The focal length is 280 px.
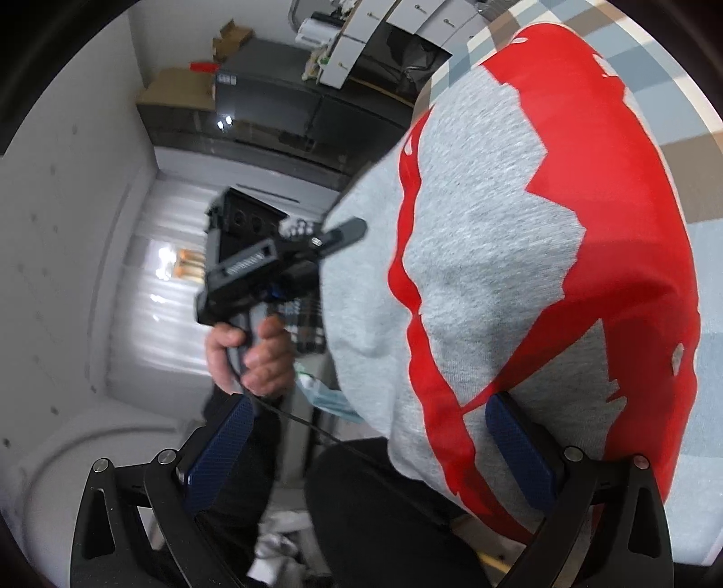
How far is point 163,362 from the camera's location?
277.8 centimetres

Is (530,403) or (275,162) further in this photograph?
(275,162)

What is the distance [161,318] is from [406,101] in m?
3.363

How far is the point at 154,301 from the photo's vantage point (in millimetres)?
2659

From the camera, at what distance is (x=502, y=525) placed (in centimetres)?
9.6

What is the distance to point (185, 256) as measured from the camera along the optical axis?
2766 millimetres

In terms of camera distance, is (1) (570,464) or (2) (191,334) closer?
(1) (570,464)

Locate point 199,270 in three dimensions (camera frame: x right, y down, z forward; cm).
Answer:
(-202.9, -51.6, 286.4)

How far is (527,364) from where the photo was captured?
9.7 centimetres

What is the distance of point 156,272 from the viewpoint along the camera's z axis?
8.624ft

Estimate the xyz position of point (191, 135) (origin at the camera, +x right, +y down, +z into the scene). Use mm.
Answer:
(-1637, -1632, 1800)

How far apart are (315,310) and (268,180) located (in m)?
2.742

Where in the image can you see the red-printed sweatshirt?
(520,253)

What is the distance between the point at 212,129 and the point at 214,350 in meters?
2.528

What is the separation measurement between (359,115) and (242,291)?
70.51 inches

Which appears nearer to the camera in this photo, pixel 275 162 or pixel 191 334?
pixel 275 162

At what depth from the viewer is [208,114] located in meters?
1.540

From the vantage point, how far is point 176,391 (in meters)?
2.886
